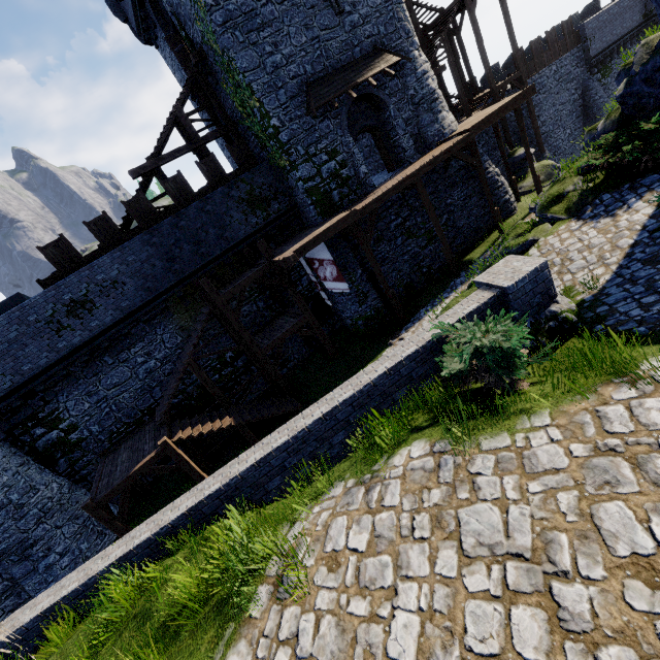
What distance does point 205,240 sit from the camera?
54.3 feet

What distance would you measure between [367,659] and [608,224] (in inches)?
478

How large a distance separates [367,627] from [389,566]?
0.53 meters

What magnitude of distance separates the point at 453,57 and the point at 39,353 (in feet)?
94.4

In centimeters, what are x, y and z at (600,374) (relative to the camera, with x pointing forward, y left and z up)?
(394, -323, -54)

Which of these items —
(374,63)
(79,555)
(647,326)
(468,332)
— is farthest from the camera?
(374,63)

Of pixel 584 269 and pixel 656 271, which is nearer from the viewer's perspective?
pixel 656 271

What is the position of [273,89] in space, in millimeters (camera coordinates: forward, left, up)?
(15086, 2569, 11008)

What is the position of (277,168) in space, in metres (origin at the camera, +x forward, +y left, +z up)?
(17.47, 2.76, 8.54)

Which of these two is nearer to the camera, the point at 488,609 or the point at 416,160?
the point at 488,609

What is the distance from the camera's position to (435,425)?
4.86 m

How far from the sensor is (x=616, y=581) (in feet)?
8.04

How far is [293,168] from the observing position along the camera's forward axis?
53.3 feet

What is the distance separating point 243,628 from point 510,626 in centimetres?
276

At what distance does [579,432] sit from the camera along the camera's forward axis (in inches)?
136

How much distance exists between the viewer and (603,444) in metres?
3.23

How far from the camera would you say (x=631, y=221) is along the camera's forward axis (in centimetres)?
922

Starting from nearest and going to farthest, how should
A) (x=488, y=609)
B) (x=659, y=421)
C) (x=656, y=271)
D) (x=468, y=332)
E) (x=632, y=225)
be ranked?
(x=488, y=609) < (x=659, y=421) < (x=468, y=332) < (x=656, y=271) < (x=632, y=225)

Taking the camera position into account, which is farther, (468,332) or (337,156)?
(337,156)

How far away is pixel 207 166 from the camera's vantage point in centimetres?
1706

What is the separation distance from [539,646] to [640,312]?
227 inches

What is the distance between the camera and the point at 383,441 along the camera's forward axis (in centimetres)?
511

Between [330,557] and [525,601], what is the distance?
6.52 ft
